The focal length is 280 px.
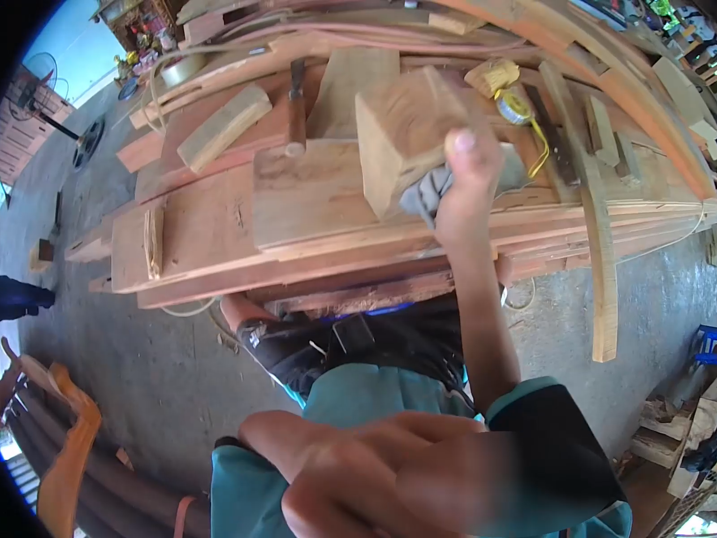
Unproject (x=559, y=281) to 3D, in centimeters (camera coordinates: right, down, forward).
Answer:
(91.0, 5.3, 101.4)

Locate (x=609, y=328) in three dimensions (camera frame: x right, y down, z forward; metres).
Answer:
(0.416, 0.098, 0.308)

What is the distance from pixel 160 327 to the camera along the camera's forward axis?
3.322 ft

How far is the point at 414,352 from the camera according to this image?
41.1 centimetres

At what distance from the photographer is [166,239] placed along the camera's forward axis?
40.8 centimetres

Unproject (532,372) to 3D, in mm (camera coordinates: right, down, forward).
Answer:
(768, 463, 990)

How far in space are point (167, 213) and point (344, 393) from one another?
17.34 inches

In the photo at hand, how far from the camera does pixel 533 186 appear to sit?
371mm

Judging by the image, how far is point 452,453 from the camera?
74mm

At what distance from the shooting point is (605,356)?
11.96 inches

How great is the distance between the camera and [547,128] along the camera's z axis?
14.62 inches

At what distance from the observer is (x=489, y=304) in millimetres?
210

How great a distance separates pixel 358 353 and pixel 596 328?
0.399 metres

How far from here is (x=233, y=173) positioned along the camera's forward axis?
0.425 metres

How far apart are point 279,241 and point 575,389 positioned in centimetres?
147.5

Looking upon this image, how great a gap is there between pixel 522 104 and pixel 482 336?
0.400 meters

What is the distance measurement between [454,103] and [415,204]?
76 mm
